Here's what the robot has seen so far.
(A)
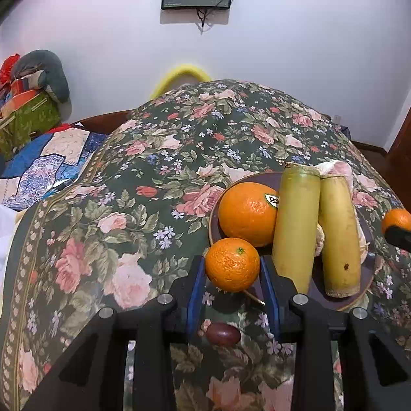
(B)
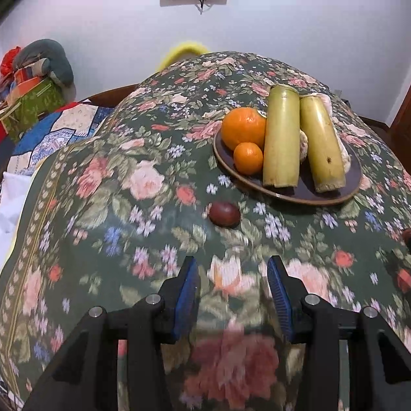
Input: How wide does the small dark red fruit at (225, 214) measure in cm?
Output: 2.9 centimeters
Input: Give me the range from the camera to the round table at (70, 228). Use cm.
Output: 14.3 centimeters
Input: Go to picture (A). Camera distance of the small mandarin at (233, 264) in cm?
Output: 10.7 centimeters
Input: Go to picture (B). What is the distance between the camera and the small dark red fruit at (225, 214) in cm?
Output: 16.9 centimeters
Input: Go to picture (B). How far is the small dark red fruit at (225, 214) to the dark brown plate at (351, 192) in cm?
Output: 13.8 centimeters
